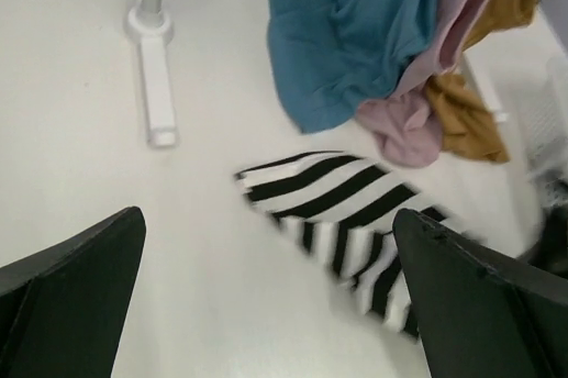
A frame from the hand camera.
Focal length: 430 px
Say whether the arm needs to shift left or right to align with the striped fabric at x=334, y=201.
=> Right.
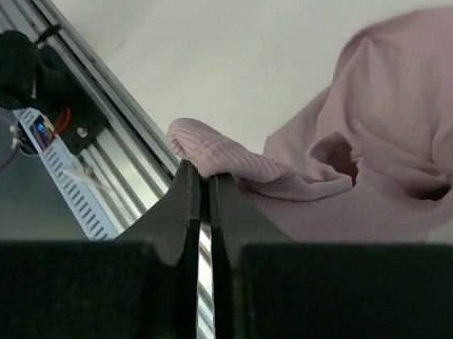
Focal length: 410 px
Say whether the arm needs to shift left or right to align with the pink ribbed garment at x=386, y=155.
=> Right.
